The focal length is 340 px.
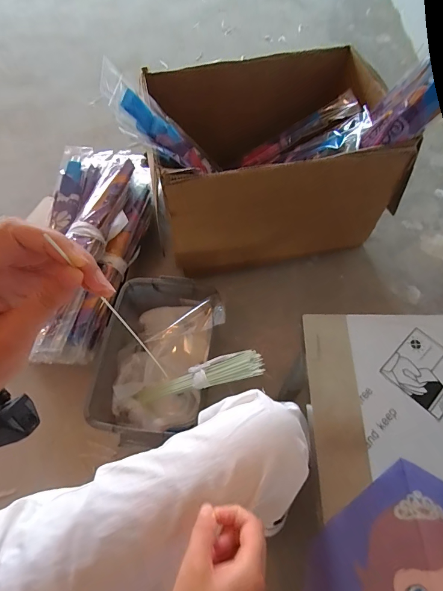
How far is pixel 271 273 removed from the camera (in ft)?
3.470

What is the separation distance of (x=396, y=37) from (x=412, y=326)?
6.269 ft

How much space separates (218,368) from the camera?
0.697 m

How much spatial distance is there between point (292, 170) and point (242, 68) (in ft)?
1.279

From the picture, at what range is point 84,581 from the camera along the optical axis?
0.296 m

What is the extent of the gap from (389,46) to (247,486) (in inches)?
84.46

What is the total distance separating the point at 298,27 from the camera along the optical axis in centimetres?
166.6

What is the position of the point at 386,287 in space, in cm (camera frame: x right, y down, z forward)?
(49.3, -2.4, 101.8)

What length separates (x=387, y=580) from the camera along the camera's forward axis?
0.361 metres

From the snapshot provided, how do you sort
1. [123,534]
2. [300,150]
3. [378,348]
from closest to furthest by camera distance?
[123,534] → [378,348] → [300,150]

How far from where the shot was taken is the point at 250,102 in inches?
39.43

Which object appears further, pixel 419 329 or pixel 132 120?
pixel 132 120

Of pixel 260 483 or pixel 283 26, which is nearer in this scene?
pixel 260 483

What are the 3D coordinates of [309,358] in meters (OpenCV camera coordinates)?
(0.125, 0.091, 0.486)

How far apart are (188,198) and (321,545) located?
665 mm

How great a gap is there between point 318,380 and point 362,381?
57 millimetres

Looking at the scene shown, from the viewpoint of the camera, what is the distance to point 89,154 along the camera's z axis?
1110 millimetres

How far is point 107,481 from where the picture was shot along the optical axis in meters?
0.351

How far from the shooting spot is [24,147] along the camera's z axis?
126.2 centimetres

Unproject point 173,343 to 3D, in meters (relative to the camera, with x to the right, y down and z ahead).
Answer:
(-0.131, 0.131, 0.934)

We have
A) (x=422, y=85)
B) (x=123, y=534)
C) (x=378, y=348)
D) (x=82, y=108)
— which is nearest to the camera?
(x=123, y=534)

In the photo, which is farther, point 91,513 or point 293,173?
point 293,173

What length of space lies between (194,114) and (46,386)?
3.084 ft
